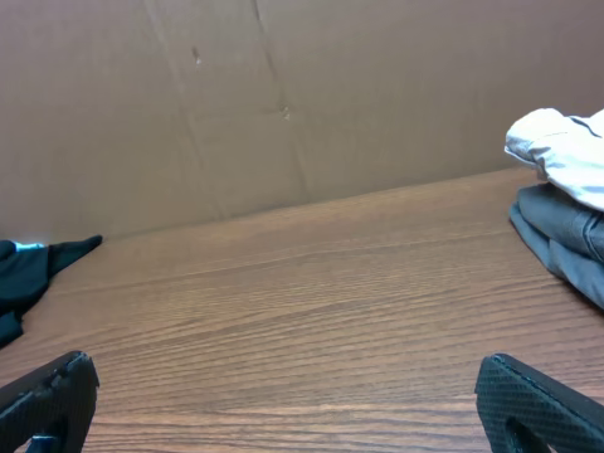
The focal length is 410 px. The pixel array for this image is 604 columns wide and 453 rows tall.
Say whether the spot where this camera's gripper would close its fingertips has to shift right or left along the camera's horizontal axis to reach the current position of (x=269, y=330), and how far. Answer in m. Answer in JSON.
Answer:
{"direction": "left", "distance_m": 0.027}

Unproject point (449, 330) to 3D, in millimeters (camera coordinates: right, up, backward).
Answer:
(123, -86, -344)

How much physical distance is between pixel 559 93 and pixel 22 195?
2.819 feet

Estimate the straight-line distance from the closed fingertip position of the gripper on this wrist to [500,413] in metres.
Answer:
0.047

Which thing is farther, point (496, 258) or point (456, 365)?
point (496, 258)

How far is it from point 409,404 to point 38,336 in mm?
442

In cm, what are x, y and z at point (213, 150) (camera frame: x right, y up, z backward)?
(-13.9, 11.9, -63.1)

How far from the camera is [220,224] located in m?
0.661

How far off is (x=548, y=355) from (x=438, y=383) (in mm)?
81

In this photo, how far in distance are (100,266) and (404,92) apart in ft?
1.722

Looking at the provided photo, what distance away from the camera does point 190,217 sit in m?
0.688

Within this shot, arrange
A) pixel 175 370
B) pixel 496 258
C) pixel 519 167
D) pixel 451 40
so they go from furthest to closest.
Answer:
pixel 519 167 → pixel 451 40 → pixel 496 258 → pixel 175 370

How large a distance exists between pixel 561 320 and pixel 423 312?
10.5cm

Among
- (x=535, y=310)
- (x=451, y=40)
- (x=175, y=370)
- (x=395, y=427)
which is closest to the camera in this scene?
(x=395, y=427)

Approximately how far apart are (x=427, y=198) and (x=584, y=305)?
0.861 feet

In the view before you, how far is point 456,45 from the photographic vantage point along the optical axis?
540 mm

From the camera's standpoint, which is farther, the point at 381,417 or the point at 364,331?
the point at 364,331

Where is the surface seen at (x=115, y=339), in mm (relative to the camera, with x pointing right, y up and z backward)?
(-207, -125, -443)

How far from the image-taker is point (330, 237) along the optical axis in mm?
535

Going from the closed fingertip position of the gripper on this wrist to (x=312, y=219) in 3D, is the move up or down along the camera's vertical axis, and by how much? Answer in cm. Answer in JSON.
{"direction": "up", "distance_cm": 4.4}

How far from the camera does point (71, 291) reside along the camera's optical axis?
1.879ft

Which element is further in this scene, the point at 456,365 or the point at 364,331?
the point at 364,331

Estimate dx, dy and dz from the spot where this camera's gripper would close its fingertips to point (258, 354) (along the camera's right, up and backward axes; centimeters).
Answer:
(-3.6, -8.2, -27.6)

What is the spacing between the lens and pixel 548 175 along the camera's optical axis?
37.1cm

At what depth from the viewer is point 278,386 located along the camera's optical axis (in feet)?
1.087

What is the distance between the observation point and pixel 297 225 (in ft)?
1.929

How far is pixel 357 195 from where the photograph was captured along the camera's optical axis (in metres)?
0.628
